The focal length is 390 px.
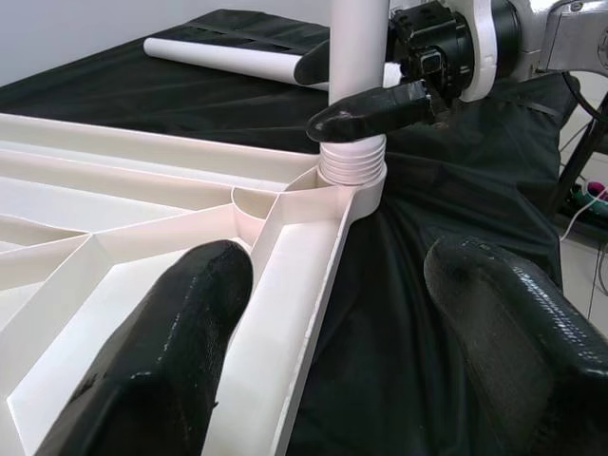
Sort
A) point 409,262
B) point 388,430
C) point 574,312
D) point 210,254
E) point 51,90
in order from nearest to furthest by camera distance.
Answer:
1. point 574,312
2. point 210,254
3. point 388,430
4. point 409,262
5. point 51,90

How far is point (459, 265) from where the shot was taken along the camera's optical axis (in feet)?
0.28

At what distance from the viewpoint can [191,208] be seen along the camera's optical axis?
0.952 feet

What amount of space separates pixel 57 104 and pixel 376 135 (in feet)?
1.32

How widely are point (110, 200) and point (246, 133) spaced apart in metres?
0.14

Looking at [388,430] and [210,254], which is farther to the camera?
[388,430]

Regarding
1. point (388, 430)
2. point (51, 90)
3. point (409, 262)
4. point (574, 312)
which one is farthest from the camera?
point (51, 90)

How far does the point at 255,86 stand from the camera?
1.448 ft

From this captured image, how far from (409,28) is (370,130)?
62 mm

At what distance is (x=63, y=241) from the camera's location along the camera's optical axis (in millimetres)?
235

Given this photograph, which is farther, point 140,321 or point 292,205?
point 292,205

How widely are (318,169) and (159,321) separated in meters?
0.22

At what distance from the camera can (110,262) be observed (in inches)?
9.90

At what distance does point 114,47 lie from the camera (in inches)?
22.17

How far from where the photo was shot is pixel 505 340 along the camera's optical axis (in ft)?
0.23

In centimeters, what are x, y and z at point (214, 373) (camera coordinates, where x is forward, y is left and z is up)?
(7.3, 1.8, -2.8)

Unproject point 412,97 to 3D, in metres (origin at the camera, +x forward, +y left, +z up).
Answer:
(0.214, -0.058, 0.072)

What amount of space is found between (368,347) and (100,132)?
0.863 feet

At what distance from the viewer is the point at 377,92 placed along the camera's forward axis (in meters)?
0.21

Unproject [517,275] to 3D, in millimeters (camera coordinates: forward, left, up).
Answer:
(71, -38, -9)

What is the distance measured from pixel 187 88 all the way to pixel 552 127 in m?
0.40

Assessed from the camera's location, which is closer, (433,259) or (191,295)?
(191,295)

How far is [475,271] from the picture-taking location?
0.08 metres
